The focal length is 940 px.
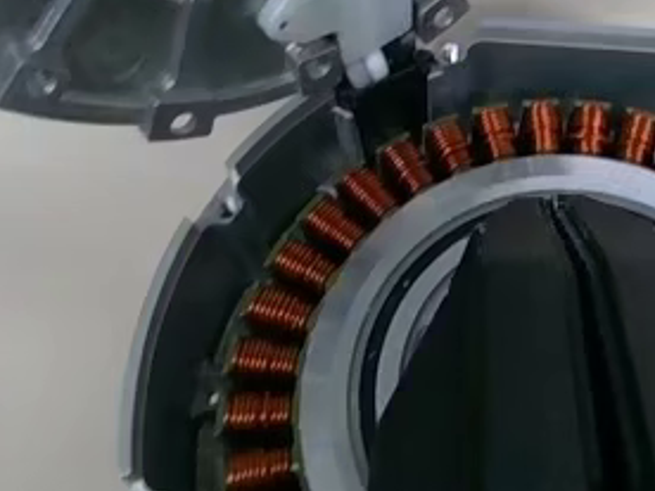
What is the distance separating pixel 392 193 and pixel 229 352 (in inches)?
1.02

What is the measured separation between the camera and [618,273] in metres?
0.074

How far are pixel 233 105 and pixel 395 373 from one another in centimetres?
3.4

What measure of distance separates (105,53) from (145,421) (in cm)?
3.7

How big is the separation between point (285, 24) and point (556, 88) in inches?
1.44

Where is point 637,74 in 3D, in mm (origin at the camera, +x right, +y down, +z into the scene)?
(38, -21, 111)

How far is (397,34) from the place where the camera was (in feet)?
0.352

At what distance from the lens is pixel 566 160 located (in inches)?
4.31

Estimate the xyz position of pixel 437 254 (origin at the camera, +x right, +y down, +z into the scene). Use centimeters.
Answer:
(1.2, 0.1, 10.7)

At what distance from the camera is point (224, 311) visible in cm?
11.0

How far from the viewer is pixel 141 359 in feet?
0.333

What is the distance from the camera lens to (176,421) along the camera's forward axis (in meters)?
0.104

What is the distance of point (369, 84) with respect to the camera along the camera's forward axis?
0.110m

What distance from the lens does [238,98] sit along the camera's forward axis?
0.343 ft

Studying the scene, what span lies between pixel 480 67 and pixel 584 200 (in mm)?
31

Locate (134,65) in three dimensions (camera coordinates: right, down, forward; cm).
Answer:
(-1.9, -1.8, 9.6)

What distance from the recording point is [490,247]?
0.081 m
